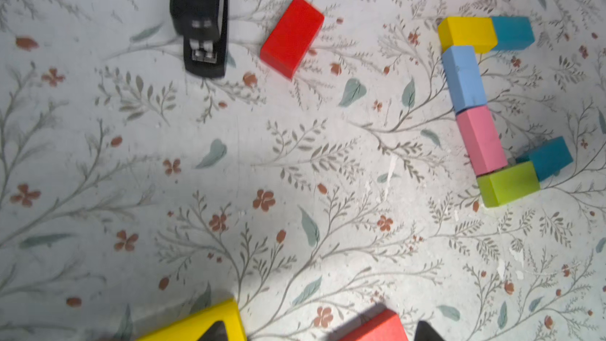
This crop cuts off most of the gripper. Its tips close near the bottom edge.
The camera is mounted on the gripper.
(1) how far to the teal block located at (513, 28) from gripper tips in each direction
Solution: right by 0.218 m, then up by 0.120 m, then forward by 0.261 m
